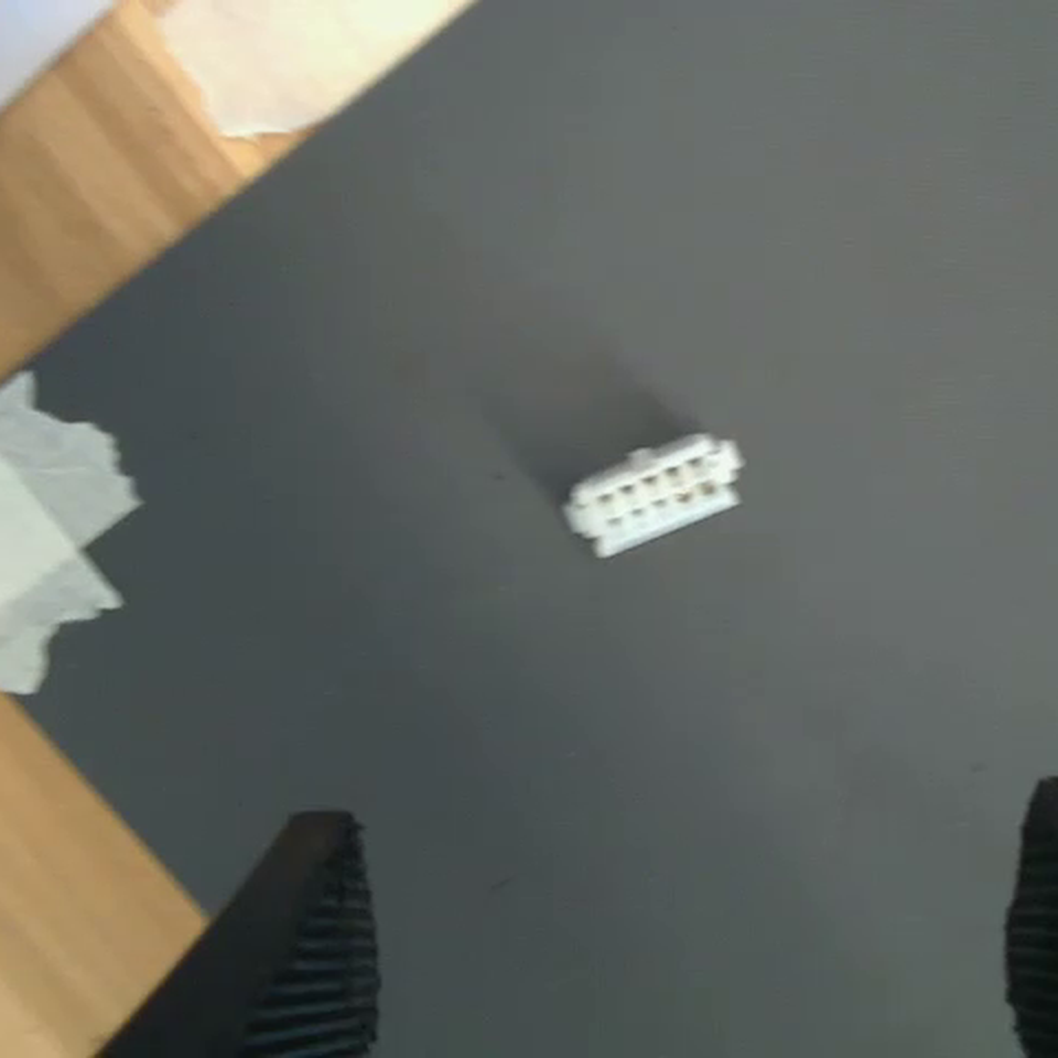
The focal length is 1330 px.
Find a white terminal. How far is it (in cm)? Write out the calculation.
Location: (671, 486)
Edges: (571, 525), (738, 457)
Size in the image = sqrt((738 - 571)**2 + (525 - 457)**2) = 180 px
Real size ~ 3.2 cm
Distance from the camera = focal length * real size / size in the image = 1330 * 3.2 / 180 = 23.6 cm
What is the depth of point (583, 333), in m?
0.240
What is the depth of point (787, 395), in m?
0.244
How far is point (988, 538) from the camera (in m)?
0.251
